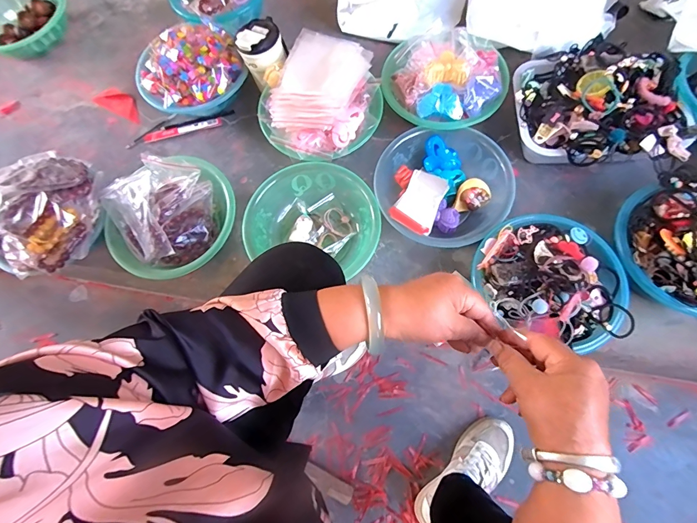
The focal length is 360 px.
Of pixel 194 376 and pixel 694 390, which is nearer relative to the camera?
pixel 194 376

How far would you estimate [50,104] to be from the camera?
0.895 meters

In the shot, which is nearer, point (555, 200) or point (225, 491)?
point (225, 491)

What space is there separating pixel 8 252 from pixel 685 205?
1.143 m

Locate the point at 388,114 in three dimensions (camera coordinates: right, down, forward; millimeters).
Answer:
(81, -296, 729)

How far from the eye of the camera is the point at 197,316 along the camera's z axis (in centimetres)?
34.3

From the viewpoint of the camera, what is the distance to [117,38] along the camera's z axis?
3.037 feet

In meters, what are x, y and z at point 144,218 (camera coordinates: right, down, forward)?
(-0.360, -0.076, 0.641)

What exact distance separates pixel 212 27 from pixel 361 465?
0.962m

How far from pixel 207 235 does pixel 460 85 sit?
21.53 inches

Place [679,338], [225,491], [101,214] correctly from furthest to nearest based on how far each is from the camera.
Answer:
1. [101,214]
2. [679,338]
3. [225,491]

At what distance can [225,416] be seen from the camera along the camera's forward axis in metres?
0.340

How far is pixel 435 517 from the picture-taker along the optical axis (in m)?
0.618

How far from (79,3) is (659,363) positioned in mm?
1598

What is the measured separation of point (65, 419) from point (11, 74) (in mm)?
1179

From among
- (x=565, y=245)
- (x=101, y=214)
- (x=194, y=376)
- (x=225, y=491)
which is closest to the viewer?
(x=225, y=491)

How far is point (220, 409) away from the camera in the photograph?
1.088 ft

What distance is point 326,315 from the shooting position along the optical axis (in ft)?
1.075

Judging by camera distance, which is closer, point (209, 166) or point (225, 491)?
point (225, 491)

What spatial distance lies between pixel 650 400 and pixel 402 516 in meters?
0.562

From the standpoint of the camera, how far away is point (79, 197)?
68.8 centimetres

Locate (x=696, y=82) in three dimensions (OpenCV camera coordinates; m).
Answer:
(0.645, -0.331, 0.671)

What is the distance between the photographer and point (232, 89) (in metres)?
0.749
